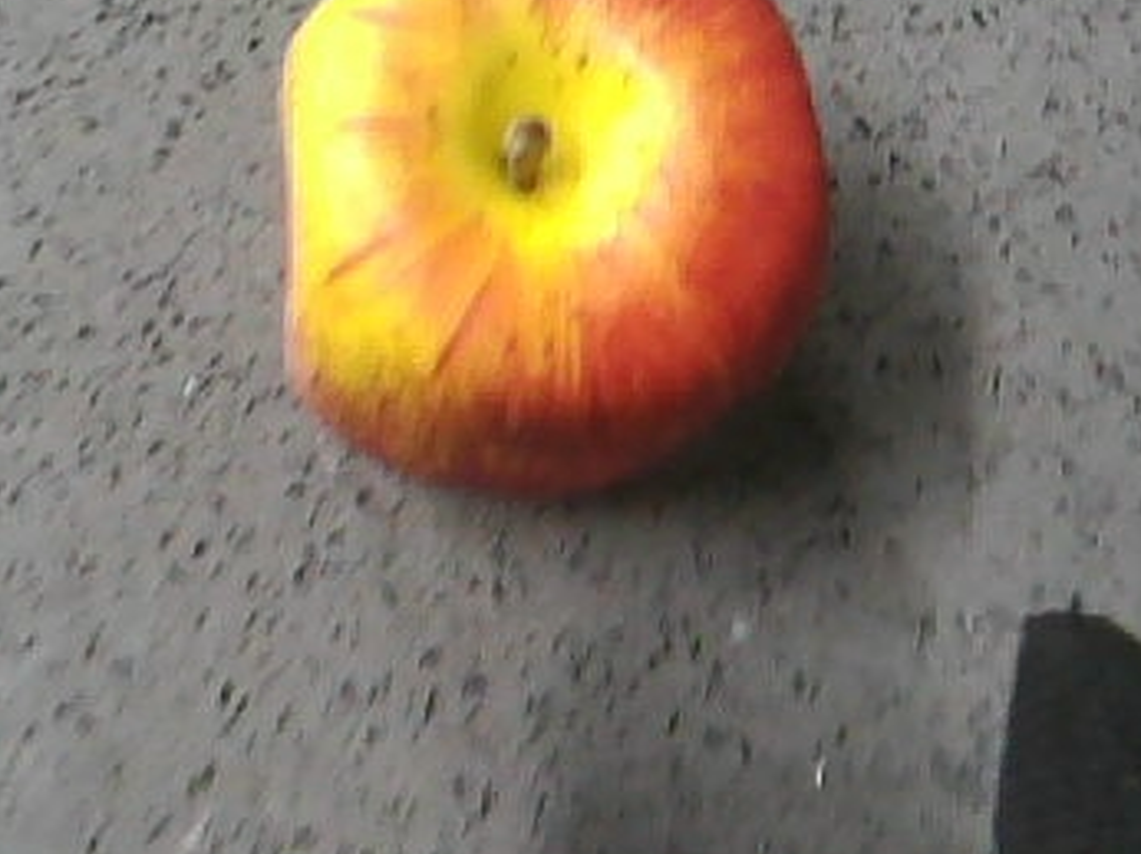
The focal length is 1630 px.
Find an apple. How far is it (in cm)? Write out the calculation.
Location: (562, 173)
Opposite edges: (291, 207), (825, 193)
Span in the image = √((825 − 291)² + (207 − 193)²) = 534 px
True span ≈ 6.2 cm
Distance = focal length × true span ÷ span in the image = 1630 × 6.2 ÷ 534 = 18.9 cm
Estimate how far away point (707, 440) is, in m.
0.24
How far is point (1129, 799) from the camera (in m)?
0.10
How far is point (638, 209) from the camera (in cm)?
18.4
